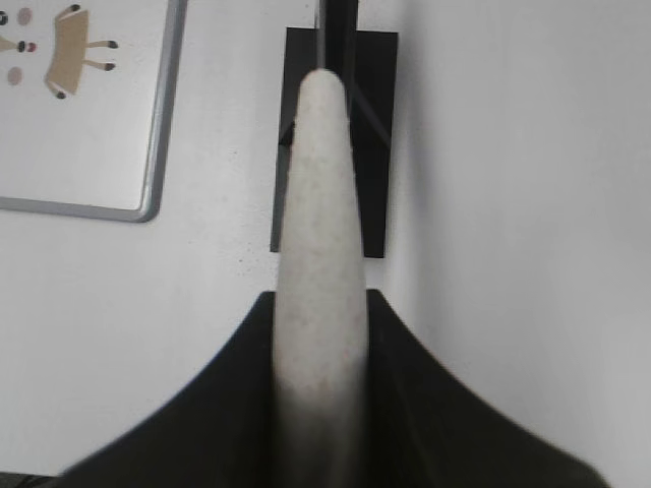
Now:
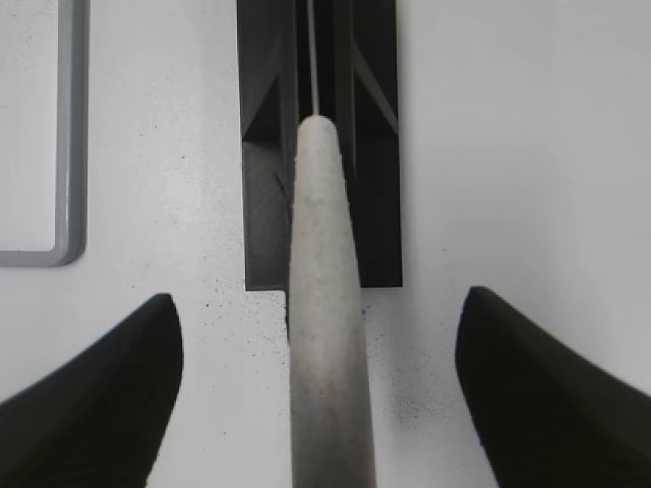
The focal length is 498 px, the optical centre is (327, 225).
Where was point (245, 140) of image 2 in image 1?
[281, 144]
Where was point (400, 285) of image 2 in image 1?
[382, 256]
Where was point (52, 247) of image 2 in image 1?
[137, 207]
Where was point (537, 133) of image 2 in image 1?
[491, 158]
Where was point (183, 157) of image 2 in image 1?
[235, 152]
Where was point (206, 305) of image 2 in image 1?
[240, 260]
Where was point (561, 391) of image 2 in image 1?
on the gripper
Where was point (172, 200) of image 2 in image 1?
[224, 183]
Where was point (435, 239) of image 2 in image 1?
[411, 228]
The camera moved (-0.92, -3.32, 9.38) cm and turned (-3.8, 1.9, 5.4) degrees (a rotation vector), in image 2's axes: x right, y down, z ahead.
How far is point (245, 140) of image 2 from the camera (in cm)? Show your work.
Same point in image 1: (281, 144)
Lens distortion: small
Without the rotation = (281, 144) rotated by (3.8, -1.9, -5.4) degrees = (254, 115)
Shift in y = 115 - 140 = -25 px
Pixels from centre = 115 - 225 = -110 px
Depth = (focal length * move down - pixels from centre * move ahead) / shift = (498 * (-3.32) - (-110) * 9.38) / (-25) = (-1653.36 - (-1031.8)) / (-25) = -621.56 / (-25) = 24.9 cm
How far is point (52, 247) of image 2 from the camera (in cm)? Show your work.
Same point in image 1: (137, 207)
Lens distortion: small
Without the rotation = (137, 207) rotated by (3.8, -1.9, -5.4) degrees = (115, 192)
Shift in x = 115 - 52 = 63 px
Pixels from centre = 115 - 327 = -212 px
Depth = (focal length * move right - pixels from centre * move ahead) / shift = (498 * (-0.92) - (-212) * 9.38) / 63 = (-458.16 - (-1988.56)) / 63 = 1530.4 / 63 = 24.3 cm
